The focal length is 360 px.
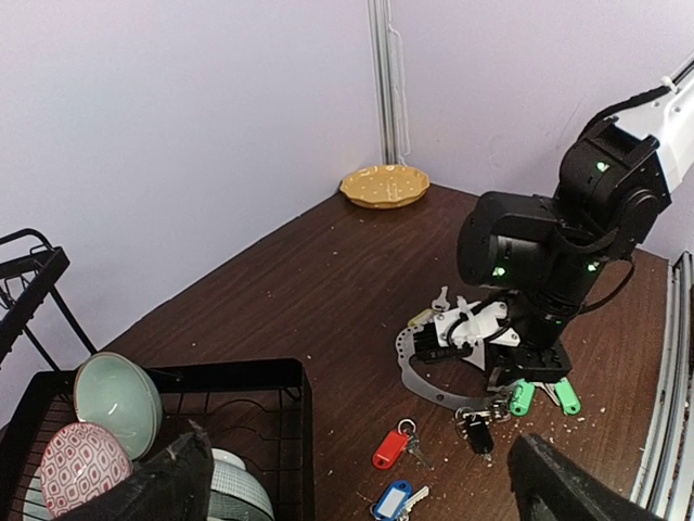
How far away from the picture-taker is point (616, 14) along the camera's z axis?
40.0 centimetres

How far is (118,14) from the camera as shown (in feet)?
1.154

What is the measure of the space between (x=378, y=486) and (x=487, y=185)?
0.681 meters

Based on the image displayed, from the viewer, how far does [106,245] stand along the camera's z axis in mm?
470

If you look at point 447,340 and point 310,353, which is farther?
point 310,353

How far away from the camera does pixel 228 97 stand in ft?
1.786

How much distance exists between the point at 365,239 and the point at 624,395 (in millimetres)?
483

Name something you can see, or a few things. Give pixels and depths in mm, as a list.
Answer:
- blue-tagged key (390,503): 294 mm

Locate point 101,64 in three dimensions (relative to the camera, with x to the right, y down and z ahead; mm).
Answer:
(-358, -289, 368)

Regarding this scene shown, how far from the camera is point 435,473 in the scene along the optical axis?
317 millimetres

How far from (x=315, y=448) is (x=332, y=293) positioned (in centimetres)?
24.8

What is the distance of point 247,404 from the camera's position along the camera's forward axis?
0.391 metres

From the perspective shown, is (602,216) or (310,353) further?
(310,353)

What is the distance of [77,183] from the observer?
40.5 cm

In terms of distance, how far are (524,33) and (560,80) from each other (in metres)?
0.112

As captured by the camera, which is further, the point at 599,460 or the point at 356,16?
the point at 356,16

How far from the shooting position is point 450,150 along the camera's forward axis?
80.1 cm

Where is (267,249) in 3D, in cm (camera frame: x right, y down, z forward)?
(-16.8, -4.1, 66.6)
